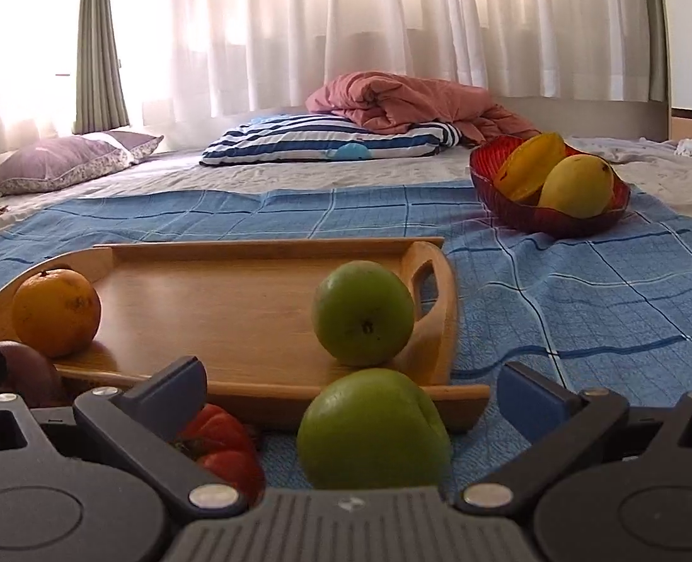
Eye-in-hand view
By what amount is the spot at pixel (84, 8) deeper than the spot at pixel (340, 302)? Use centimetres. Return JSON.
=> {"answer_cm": 116}
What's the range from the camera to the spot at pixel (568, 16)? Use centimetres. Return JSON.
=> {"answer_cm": 144}
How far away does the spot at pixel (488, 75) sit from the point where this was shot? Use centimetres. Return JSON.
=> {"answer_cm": 156}
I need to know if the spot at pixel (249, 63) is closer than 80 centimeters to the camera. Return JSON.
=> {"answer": false}
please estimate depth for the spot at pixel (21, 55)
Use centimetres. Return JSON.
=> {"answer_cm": 128}
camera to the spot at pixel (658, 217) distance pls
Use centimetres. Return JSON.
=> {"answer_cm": 49}
